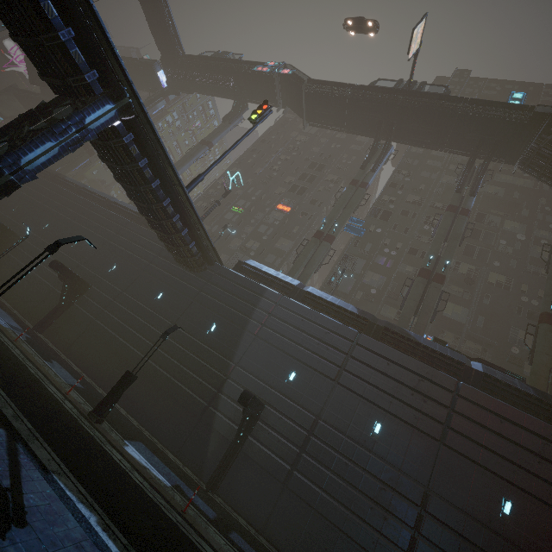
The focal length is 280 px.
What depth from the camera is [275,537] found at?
1341cm

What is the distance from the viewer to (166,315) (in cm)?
2116

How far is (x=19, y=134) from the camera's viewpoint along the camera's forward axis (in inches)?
441

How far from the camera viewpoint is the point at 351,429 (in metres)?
15.5

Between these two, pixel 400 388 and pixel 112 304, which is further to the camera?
pixel 112 304

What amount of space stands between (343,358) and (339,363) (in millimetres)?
438

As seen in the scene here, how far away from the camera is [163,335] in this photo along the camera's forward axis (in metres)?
14.9

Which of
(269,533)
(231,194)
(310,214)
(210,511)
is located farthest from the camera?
(231,194)

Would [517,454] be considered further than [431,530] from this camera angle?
Yes

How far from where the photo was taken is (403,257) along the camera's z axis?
33.6 metres

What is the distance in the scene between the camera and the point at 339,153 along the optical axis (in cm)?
4616

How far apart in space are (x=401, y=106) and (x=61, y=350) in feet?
131

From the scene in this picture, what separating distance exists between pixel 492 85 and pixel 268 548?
75.5m

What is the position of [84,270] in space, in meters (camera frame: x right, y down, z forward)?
(-17.11, -0.50, 24.61)

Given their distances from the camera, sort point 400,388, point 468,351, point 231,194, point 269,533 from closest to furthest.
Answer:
1. point 269,533
2. point 400,388
3. point 468,351
4. point 231,194

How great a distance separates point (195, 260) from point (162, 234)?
11.1 ft

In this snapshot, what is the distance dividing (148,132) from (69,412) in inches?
541

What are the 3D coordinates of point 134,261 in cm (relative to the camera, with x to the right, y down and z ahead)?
(-1253, -126, 2438)

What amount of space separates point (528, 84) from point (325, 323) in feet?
218

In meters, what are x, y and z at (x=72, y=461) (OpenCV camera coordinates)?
(-6.56, 6.00, 8.91)

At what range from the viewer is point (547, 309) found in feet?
71.1

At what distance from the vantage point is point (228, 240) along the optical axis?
39531mm

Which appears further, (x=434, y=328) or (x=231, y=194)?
(x=231, y=194)
